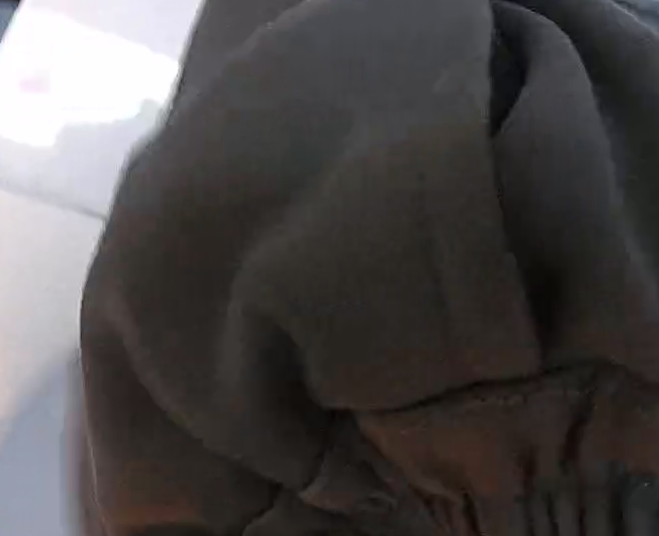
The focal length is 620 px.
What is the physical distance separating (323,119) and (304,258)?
19 millimetres

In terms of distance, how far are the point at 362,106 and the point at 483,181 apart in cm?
2.0

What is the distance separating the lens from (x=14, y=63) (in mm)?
1084

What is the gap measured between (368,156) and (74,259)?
124.6cm

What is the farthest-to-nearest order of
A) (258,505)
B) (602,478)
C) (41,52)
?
(41,52) → (258,505) → (602,478)

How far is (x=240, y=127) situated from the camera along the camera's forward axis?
0.084 m

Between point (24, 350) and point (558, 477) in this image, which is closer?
point (558, 477)

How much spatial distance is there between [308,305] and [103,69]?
1226mm

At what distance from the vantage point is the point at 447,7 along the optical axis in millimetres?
75

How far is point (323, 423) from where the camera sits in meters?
0.083

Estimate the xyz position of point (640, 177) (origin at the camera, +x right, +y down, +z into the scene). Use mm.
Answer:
(37, -13, 67)

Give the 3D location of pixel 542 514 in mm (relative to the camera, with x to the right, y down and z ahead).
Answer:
(25, 27, 63)

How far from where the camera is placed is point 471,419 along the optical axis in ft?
0.222

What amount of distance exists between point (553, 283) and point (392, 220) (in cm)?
2.0

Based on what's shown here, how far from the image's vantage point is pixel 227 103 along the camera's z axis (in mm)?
86

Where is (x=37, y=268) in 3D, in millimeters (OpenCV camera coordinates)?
(-600, -28, 1183)

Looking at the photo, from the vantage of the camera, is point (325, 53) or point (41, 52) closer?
point (325, 53)

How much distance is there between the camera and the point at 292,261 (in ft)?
0.252

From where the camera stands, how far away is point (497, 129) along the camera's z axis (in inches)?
2.71

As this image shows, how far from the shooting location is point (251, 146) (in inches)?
3.28

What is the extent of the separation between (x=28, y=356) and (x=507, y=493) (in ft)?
4.386

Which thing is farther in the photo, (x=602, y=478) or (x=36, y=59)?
(x=36, y=59)

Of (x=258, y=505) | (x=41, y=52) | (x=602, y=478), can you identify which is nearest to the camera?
(x=602, y=478)
